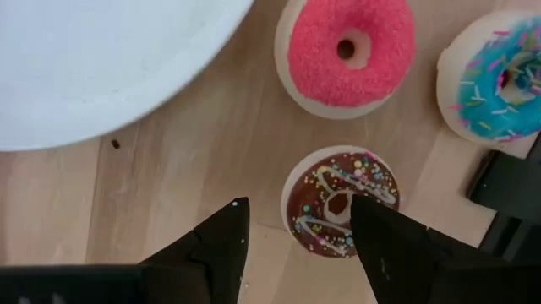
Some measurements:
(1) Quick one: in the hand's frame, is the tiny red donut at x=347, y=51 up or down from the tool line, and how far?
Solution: Move 2.2in up.
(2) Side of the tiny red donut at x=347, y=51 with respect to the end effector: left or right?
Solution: Right, that's it.
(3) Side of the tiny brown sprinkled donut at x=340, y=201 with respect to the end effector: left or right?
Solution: Right, that's it.
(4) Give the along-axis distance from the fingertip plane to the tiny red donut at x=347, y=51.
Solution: It's 0.4in.
